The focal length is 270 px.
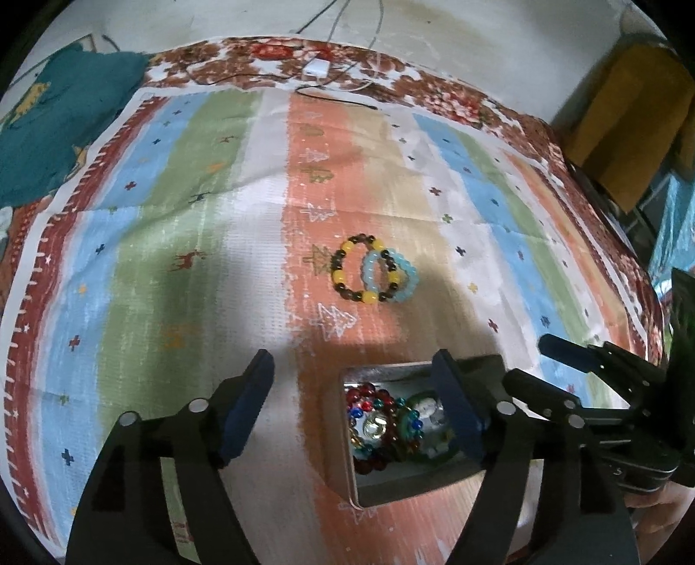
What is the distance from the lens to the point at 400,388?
0.737ft

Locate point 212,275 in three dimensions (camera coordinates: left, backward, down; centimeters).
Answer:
(13.4, -23.1, -1.1)

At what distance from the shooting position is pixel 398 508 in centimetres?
16.4

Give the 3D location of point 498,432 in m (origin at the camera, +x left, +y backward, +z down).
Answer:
(-0.047, -0.066, 0.046)

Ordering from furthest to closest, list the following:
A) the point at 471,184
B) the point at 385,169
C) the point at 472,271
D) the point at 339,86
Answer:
the point at 339,86, the point at 471,184, the point at 385,169, the point at 472,271

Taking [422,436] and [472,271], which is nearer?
[422,436]

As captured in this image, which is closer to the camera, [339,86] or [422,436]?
[422,436]

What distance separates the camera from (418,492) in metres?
0.127

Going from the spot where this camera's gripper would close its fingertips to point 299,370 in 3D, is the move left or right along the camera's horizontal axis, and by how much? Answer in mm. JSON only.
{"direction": "left", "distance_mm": 43}

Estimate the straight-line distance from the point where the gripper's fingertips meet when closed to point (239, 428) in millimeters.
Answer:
68

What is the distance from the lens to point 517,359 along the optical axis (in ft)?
0.890

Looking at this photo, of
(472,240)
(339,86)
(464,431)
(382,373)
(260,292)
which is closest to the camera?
(464,431)

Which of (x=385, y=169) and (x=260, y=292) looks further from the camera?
(x=385, y=169)

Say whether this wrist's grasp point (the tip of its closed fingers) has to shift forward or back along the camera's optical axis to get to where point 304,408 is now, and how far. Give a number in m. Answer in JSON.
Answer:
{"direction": "forward", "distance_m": 0.066}

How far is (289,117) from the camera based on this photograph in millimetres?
407

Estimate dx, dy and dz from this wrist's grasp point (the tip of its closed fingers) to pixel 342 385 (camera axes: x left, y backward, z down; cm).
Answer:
(0.5, -2.1, 2.3)

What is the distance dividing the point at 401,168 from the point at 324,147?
0.134m

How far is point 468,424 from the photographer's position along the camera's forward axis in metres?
0.077

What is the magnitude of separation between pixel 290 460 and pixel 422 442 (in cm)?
11.5

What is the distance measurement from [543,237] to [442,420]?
1.527 ft

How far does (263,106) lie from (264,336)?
45.4cm

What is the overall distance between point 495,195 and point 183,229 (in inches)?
20.89

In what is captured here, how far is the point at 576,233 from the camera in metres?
0.582

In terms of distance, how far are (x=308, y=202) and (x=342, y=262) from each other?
95 millimetres

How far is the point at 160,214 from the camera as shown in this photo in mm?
243

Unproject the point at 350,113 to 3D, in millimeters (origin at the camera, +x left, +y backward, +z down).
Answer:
(4, -476, -364)

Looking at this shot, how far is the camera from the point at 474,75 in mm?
747
